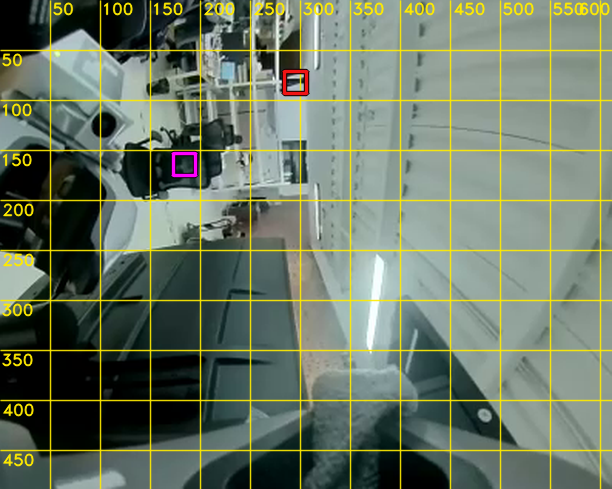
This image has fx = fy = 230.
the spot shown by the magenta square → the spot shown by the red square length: 372.6 centimetres
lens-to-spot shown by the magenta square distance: 250.6 centimetres
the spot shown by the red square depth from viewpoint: 488.8 centimetres
